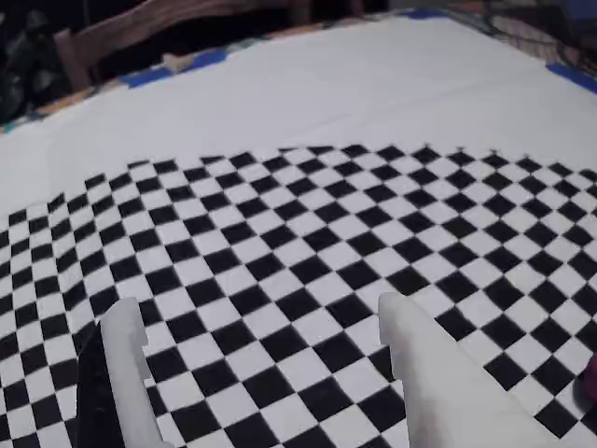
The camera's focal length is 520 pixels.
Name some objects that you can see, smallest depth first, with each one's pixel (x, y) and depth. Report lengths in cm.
black and white checkered cloth: [257, 282]; 29.8 cm
blue tape: [571, 74]; 56.1 cm
wooden chair: [78, 52]; 60.7 cm
blue tape: [215, 56]; 62.2 cm

